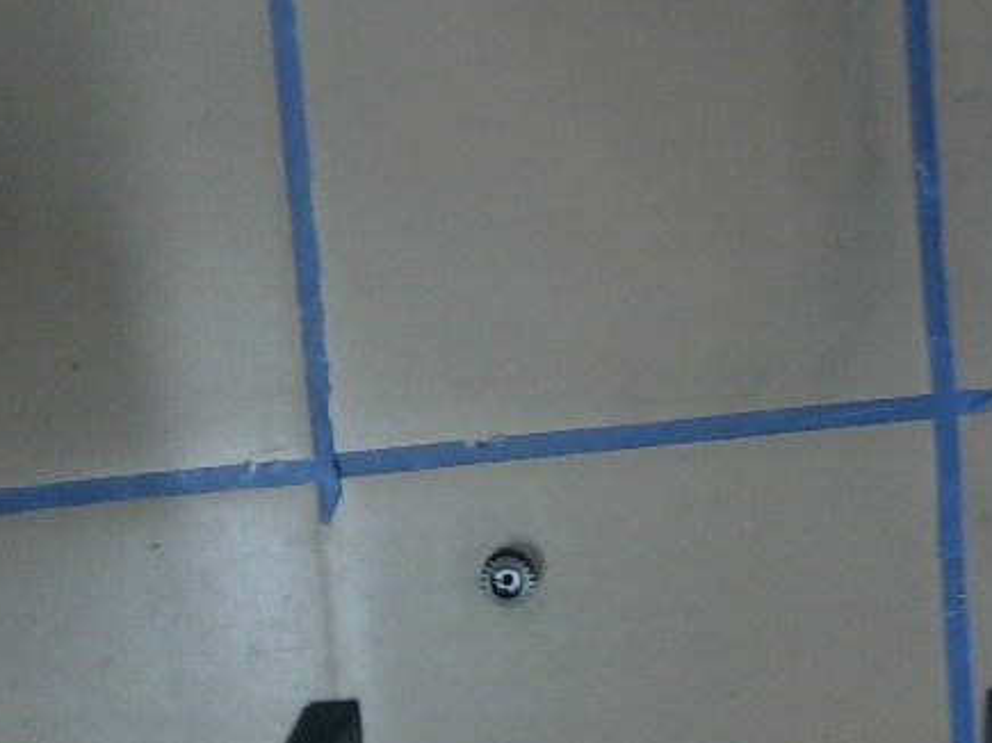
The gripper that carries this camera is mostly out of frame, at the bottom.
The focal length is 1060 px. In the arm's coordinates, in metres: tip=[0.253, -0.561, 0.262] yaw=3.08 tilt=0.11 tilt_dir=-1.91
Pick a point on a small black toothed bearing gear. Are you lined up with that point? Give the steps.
Small black toothed bearing gear: pixel (509, 573)
Where the gripper would land: (601, 481)
Error right in the image ≈ -0.038 m
Error up in the image ≈ -0.035 m
Image right, in the arm's axes = (cos(yaw), sin(yaw)) = (cos(3.08), sin(3.08)) = (-0.998, 0.062)
Image up, in the arm's axes = (-sin(yaw), cos(yaw)) = (-0.062, -0.998)
Move = error right · image right + error up · image up = -0.038 · (-0.998, 0.062) + (-0.035) · (-0.062, -0.998) = (0.040, 0.033) m
Goal = tip + move = (0.253, -0.561) + (0.040, 0.033) = (0.293, -0.528) m
Length of the move = √(0.040² + 0.033²) = 0.052 m
Lined up (within 0.02 m)? 0.052 ≥ 0.02, so no
